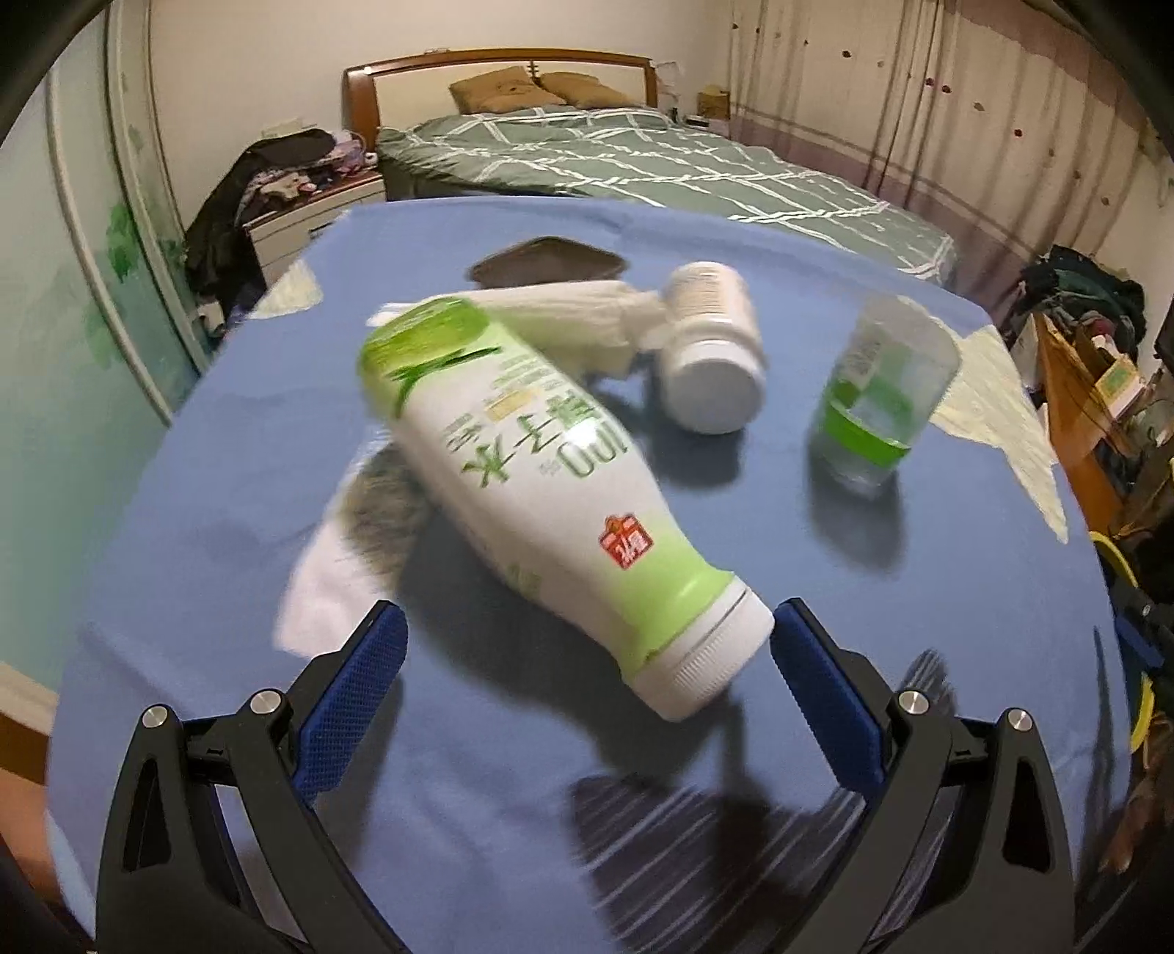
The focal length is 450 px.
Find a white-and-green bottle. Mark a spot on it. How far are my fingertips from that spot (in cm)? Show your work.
Where the fingertips would meet: pixel (582, 602), depth ≈ 13.1 cm
White-and-green bottle: pixel (544, 478), depth ≈ 10.5 cm
Ahead = object depth − fingertip depth = 10.5 − 13.1 = -2.6 cm
Right of the fingertips ≈ -0.9 cm
Down from the fingertips ≈ -3.6 cm
Distance = √(ahead² + right² + down²) = √((-2.6)² + (-0.9)² + (-3.6)²) = 4.5 cm
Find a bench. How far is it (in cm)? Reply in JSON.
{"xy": [221, 514], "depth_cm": 14.7}
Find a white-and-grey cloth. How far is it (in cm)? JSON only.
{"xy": [353, 544], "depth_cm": 14.5}
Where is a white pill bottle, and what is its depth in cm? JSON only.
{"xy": [709, 353], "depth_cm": 15.6}
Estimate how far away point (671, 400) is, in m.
0.169
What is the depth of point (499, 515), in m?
0.107
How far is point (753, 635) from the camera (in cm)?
9.4
